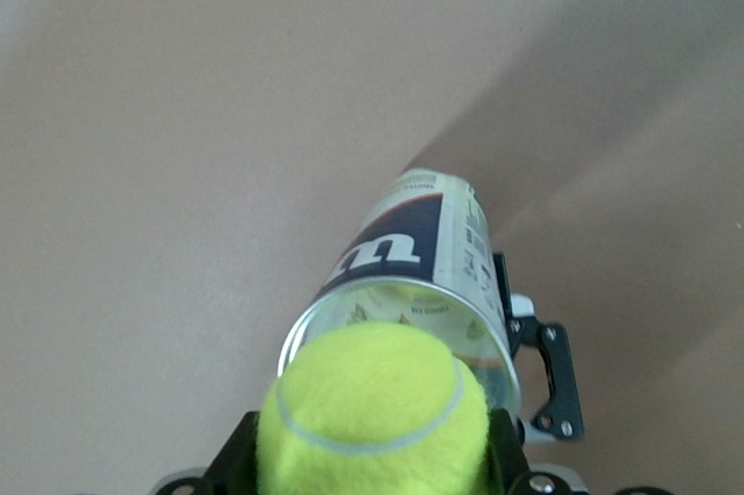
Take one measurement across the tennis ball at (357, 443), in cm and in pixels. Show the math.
Real size ≈ 5.8 cm
Edges: (258, 443), (485, 443)
Size in the image = 485 - 258 = 227 px
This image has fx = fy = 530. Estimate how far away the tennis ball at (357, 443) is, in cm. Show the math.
Distance from the camera = focal length · real size / size in the image = 530 · 5.8 / 227 = 13.5 cm
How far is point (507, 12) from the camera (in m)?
0.316
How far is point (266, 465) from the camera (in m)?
0.131
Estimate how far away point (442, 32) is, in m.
0.322
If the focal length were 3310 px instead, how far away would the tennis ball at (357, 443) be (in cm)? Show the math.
Distance from the camera = focal length · real size / size in the image = 3310 · 5.8 / 227 = 84.6 cm
